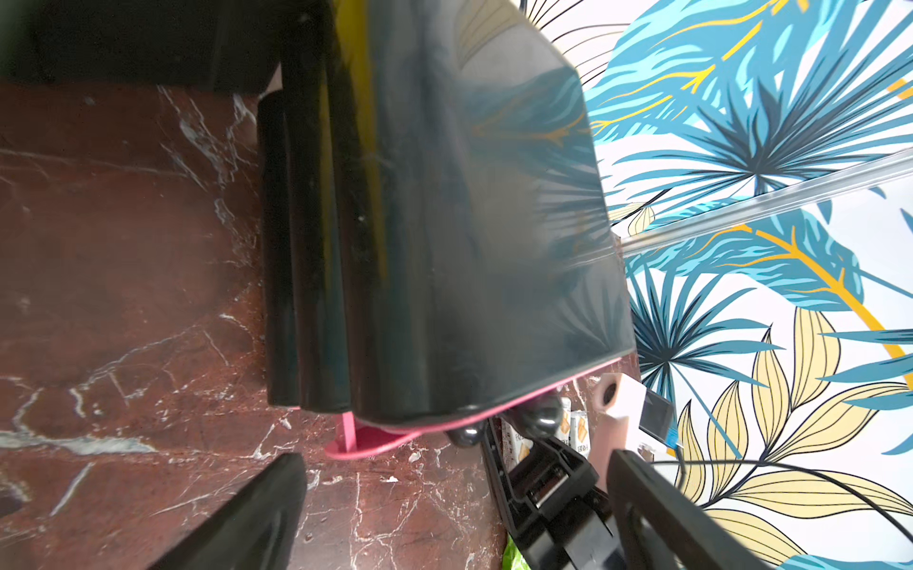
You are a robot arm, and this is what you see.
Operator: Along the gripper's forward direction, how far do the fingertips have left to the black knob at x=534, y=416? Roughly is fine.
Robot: 0.06 metres ahead.
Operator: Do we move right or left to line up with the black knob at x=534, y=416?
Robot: Right, that's it.
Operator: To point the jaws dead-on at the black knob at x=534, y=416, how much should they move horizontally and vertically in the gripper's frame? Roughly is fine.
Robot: It's 0.04 metres to the right and 0.05 metres down.
